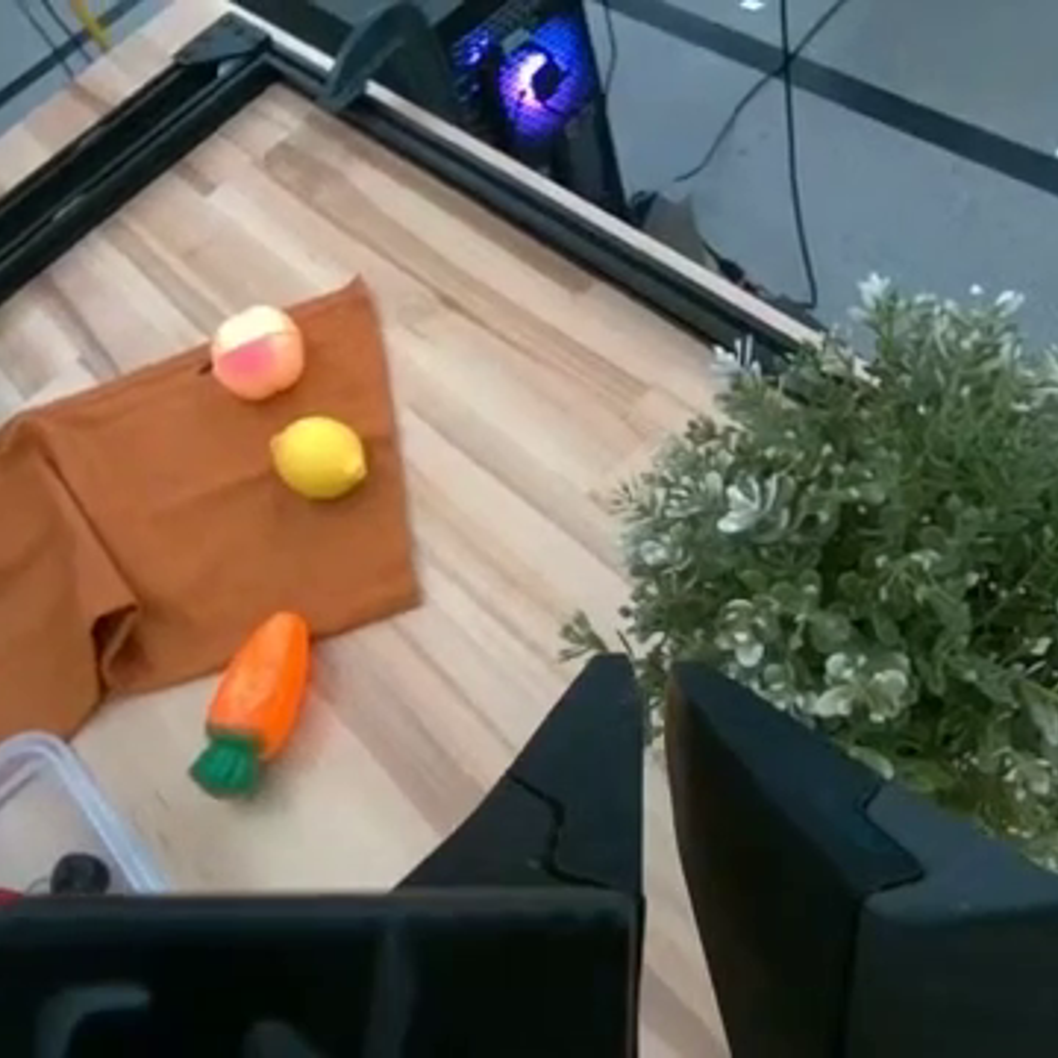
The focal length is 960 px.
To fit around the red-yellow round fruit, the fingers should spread 5.3 centimetres.
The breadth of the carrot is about 4.1 centimetres.
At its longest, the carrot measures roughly 9.3 centimetres.
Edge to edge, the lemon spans 5.1 centimetres.
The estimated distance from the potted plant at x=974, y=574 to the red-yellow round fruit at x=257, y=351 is 43.1 centimetres.
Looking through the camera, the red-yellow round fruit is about 54.6 centimetres away.
